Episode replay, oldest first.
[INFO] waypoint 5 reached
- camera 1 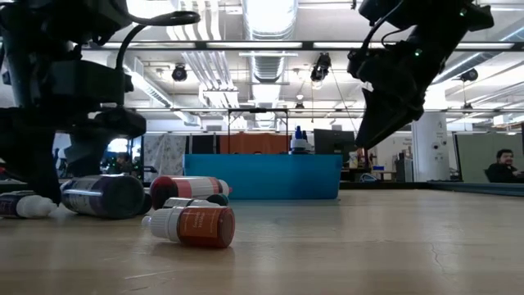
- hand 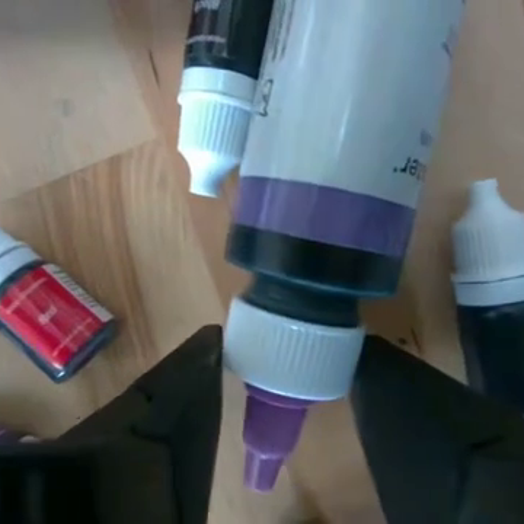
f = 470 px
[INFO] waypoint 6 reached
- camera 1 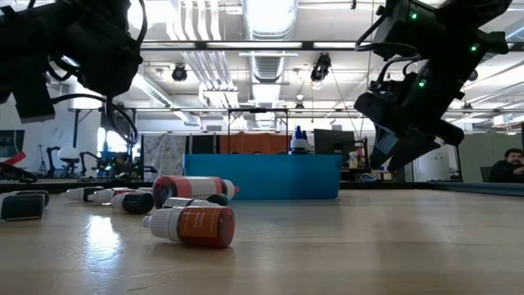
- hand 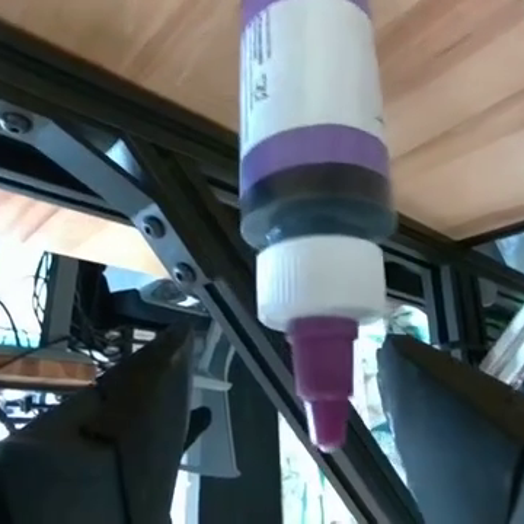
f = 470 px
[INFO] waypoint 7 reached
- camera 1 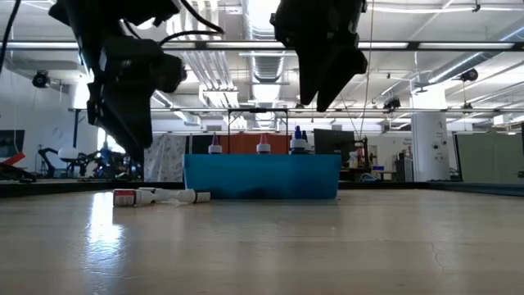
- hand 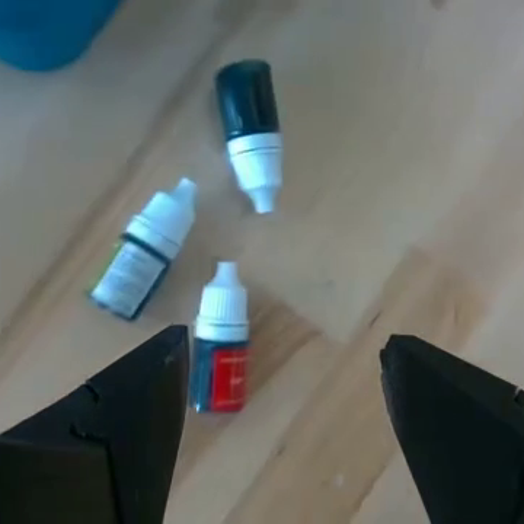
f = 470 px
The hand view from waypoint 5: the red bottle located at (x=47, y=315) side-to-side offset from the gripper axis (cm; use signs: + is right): -5
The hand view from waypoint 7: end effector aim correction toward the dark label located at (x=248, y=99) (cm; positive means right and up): -1, +5
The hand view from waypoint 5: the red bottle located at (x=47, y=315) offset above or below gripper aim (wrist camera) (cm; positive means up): +1
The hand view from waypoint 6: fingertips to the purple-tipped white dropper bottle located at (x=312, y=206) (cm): 4
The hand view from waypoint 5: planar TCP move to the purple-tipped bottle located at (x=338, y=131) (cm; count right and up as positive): +1, +5
